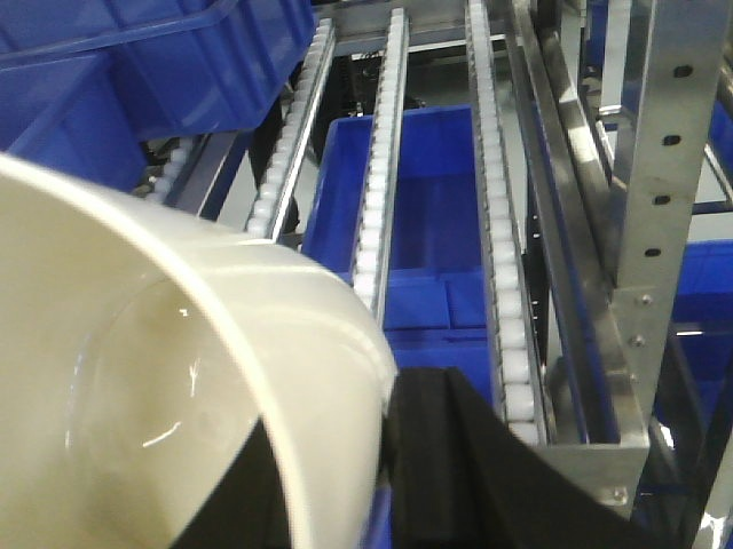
The roller rails at pixel (378, 172) lie at a distance from the white bin at pixel (173, 379) of about 60.7 cm.
The z-distance from the camera to point (554, 252) is 59.8 cm.
The camera depth at the white bin at pixel (173, 379) is 17.0 cm.
Of the roller rails at pixel (378, 172) and point (497, 351), the camera is closer to point (497, 351).
In the real scene, point (497, 351) and point (81, 373) are separated by 39.6 cm, point to point.
The camera depth at point (81, 373) is 16.9 cm.
For point (380, 450) versus point (361, 435), closer to the camera is point (361, 435).
